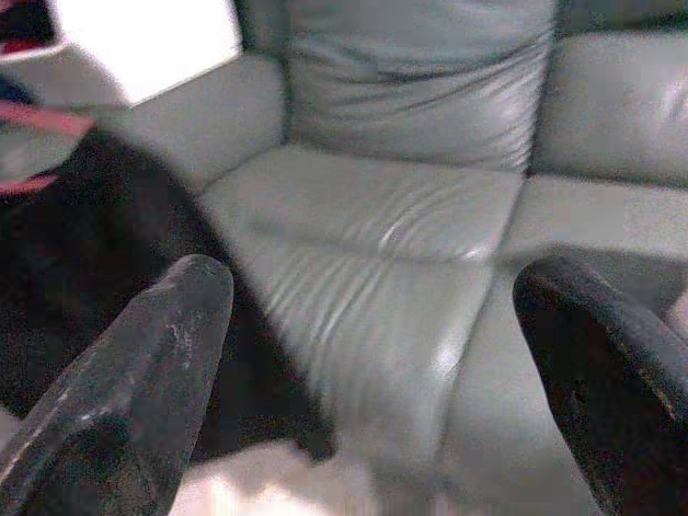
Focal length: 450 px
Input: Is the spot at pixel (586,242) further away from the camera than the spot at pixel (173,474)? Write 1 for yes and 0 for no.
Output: 1
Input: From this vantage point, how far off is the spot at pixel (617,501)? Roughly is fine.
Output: ~7cm
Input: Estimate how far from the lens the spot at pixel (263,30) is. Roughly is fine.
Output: ~98cm
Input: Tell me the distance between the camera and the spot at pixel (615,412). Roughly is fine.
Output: ~7cm
